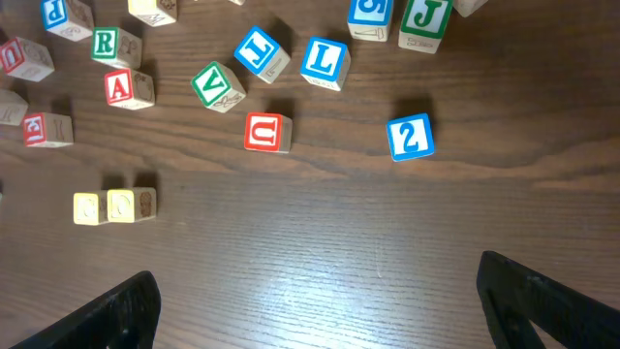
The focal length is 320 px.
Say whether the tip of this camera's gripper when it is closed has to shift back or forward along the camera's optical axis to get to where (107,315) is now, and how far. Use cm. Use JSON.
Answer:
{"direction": "back", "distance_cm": 2.2}

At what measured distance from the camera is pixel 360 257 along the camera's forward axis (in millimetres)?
266

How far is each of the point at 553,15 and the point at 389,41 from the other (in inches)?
4.59

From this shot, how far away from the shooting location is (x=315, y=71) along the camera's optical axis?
241mm

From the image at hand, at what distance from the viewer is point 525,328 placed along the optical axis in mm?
80

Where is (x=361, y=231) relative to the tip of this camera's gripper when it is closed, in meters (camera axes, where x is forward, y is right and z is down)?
(0.171, 0.047, 0.014)

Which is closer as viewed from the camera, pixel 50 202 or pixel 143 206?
pixel 143 206

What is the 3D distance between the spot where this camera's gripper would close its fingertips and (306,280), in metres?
0.193

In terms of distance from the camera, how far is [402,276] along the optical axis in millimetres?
258

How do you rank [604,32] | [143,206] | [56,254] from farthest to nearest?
[56,254] > [143,206] > [604,32]

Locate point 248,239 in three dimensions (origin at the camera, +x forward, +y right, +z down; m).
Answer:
(0.291, -0.054, 0.062)

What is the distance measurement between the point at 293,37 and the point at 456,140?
163 mm

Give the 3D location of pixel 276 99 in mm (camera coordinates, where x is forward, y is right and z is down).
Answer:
(281, -27, -66)

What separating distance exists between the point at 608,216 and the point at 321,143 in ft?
0.710

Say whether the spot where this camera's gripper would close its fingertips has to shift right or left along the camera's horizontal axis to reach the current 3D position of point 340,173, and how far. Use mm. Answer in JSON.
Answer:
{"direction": "right", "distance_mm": 29}

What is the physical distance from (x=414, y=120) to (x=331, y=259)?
0.439 feet

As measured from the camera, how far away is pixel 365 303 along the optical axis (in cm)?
26.6

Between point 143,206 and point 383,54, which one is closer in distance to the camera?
point 383,54

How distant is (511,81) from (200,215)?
28.8 cm

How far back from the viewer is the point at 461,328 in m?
0.247

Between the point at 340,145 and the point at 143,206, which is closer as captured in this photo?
the point at 340,145

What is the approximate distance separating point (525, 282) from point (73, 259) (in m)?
0.417

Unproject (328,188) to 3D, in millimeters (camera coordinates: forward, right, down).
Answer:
(272, 19, 13)

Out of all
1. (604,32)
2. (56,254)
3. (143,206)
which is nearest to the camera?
(604,32)

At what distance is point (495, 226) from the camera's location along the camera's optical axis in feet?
0.788

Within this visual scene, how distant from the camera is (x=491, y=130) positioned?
0.239 m

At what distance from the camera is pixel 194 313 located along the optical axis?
0.308 metres
